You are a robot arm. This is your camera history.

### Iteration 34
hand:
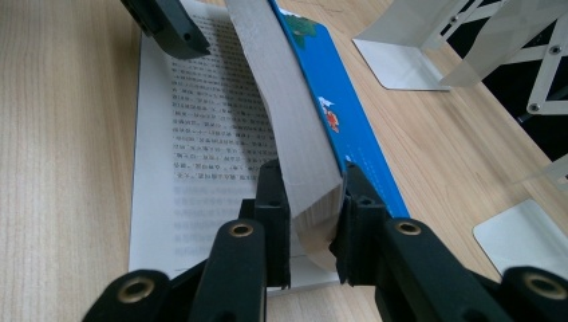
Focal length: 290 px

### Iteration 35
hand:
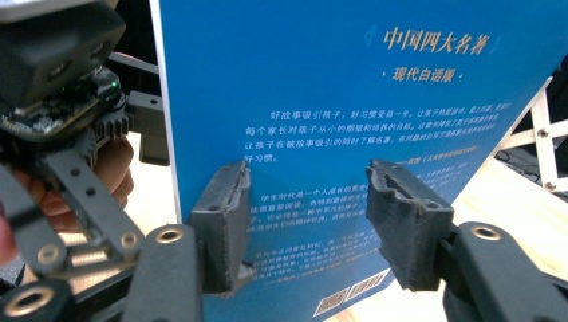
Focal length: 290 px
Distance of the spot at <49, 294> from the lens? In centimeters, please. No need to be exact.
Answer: About 5 centimeters.
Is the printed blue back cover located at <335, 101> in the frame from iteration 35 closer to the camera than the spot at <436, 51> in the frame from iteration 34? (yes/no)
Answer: Yes.
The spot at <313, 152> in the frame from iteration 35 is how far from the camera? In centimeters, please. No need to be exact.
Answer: About 12 centimeters.
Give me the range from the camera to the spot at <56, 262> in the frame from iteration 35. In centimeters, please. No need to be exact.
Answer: About 9 centimeters.
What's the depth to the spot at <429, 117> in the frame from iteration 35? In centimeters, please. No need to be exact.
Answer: About 13 centimeters.
